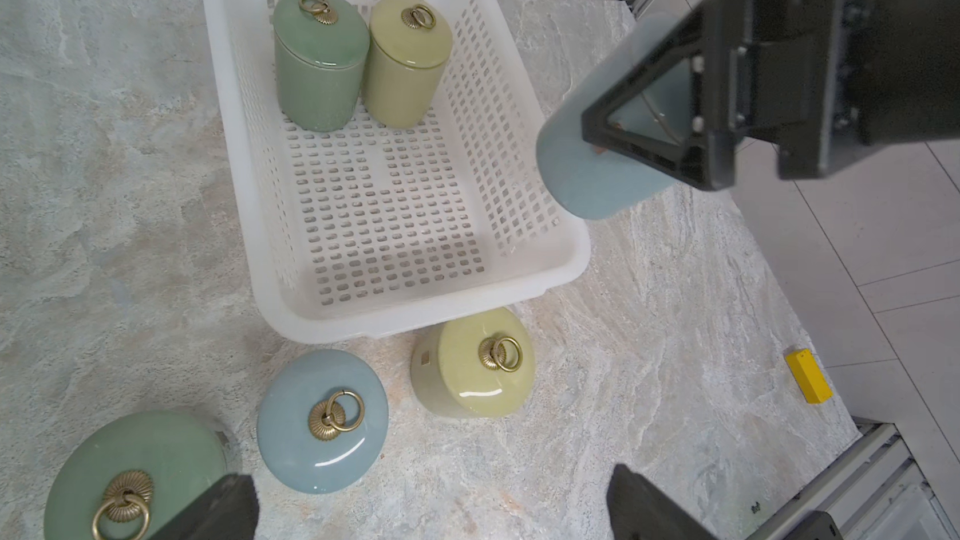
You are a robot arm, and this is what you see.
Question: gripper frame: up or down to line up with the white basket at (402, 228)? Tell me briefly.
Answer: Shift down.

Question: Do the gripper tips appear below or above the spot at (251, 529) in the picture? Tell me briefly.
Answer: In the picture, the gripper tips are above the spot at (251, 529).

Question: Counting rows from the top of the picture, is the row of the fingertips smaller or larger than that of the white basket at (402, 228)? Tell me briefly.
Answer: The row number is larger for the fingertips.

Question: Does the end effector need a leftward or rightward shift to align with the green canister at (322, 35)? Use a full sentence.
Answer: The side of the gripper that the green canister at (322, 35) is on is the left.

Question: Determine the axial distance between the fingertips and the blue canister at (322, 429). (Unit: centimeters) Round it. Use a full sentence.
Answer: The approach depth from the fingertips to the blue canister at (322, 429) is about 10 cm.

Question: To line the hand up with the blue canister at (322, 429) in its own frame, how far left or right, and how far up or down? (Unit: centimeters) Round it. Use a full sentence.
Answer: It's 7 cm to the left and 9 cm down in the gripper's frame.

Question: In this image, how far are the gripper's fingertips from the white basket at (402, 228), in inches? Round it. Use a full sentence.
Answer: The white basket at (402, 228) lies roughly 12 in from the fingertips.

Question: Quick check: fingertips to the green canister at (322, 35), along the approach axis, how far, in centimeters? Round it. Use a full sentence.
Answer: In the pointing direction, the distance still to close between the jaws and the green canister at (322, 35) is 30 cm.

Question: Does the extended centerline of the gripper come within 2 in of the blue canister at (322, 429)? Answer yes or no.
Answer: No

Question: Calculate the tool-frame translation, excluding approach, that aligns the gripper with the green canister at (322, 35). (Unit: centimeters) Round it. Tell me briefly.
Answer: You'd move 9 cm to the left and 10 cm up.

